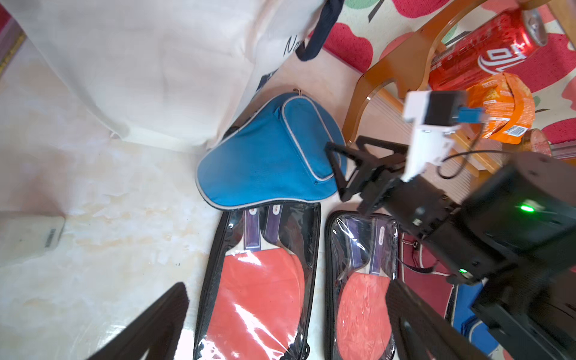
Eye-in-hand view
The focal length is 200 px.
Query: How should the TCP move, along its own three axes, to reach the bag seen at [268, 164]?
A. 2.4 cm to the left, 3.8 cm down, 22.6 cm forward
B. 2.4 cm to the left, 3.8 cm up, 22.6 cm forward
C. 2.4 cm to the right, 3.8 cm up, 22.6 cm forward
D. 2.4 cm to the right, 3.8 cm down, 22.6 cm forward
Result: A
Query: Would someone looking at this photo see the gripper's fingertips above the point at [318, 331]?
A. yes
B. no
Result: A
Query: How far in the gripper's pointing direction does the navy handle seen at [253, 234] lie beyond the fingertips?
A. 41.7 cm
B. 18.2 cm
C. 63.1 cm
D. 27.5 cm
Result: B
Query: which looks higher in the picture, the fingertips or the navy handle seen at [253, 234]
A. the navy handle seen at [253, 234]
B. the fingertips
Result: A
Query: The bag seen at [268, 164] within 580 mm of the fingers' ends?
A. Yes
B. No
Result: A
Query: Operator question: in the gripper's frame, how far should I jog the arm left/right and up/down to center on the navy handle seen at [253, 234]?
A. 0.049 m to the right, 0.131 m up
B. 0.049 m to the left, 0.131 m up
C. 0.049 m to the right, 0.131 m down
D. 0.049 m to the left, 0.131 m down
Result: D
